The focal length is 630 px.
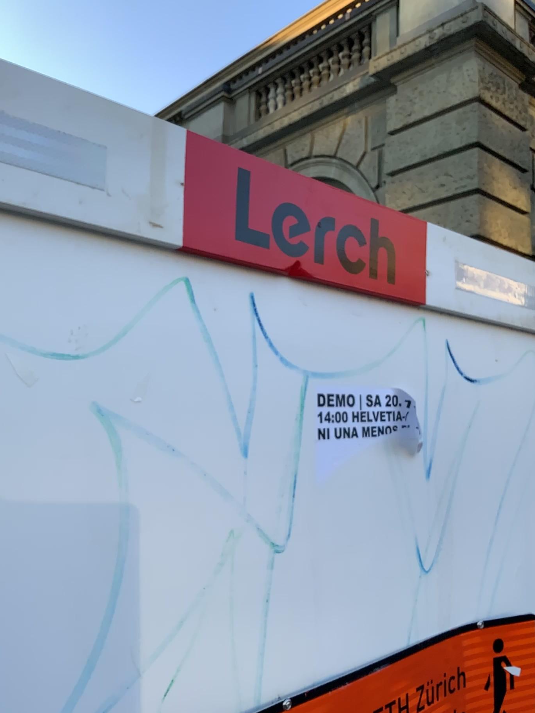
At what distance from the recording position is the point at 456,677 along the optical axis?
113cm

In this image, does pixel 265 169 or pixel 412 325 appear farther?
pixel 412 325

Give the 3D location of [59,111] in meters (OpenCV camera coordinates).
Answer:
(-0.22, -0.26, 0.66)

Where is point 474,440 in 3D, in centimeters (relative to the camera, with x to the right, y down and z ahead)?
(40, 16, 123)

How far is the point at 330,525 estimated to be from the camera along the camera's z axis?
0.94 m

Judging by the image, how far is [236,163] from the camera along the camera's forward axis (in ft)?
2.67

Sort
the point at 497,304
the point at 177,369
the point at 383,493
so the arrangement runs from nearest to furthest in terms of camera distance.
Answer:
the point at 177,369, the point at 383,493, the point at 497,304

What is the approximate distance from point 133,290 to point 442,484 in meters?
0.69

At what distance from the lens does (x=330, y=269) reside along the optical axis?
0.95 m

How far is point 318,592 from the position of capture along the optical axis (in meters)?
0.91

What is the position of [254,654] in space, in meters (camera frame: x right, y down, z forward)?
(-0.02, 0.39, 0.82)

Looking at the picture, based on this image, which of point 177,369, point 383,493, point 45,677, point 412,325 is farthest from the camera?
point 412,325

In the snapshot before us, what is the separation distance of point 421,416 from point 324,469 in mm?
260

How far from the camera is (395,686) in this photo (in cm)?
100

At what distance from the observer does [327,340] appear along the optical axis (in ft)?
3.16

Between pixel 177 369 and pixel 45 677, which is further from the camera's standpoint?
pixel 177 369

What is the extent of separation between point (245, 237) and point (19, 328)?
0.33 metres

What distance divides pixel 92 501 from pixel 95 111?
1.40ft

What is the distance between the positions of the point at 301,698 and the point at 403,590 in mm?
273

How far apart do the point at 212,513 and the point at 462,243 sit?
2.50 feet

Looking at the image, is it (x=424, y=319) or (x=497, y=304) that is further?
(x=497, y=304)

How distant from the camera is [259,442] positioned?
2.81 ft

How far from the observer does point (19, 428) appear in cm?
64
